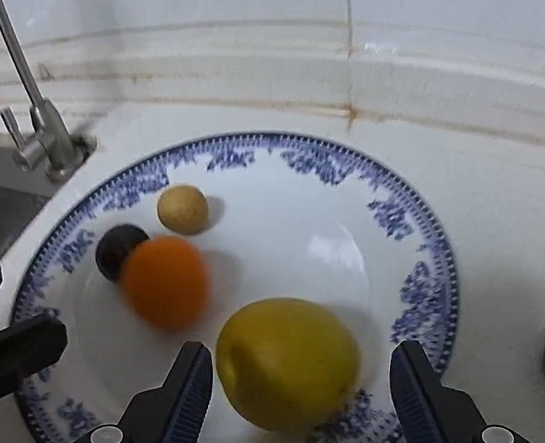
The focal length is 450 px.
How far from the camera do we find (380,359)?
0.168 meters

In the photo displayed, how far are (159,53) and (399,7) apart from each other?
193mm

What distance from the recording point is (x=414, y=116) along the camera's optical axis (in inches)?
11.48

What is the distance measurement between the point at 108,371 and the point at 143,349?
2.0 centimetres

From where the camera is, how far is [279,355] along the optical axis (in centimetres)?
13.6

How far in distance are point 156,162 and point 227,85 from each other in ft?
0.314

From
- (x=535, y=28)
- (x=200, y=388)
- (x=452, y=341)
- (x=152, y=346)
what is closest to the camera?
(x=200, y=388)

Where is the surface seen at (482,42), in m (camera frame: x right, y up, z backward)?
(0.133, 0.116, -0.248)

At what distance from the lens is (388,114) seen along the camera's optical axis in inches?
11.77

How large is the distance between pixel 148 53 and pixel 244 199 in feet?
0.593

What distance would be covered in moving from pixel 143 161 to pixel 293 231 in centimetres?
11.5

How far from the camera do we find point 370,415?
150 mm

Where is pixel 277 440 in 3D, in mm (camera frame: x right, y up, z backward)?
(1, -80, -151)

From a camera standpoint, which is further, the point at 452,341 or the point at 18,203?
the point at 18,203

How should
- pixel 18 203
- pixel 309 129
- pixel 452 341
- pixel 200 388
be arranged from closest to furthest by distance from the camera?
pixel 200 388 < pixel 452 341 < pixel 309 129 < pixel 18 203

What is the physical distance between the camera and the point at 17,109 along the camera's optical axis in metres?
0.432

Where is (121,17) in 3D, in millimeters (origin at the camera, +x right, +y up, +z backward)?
(-131, 173, -339)

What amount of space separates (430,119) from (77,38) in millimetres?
321

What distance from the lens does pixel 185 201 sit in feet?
0.758

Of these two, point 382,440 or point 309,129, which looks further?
point 309,129

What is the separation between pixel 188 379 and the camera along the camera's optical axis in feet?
0.325

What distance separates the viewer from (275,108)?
331 mm

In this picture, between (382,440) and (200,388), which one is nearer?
(200,388)
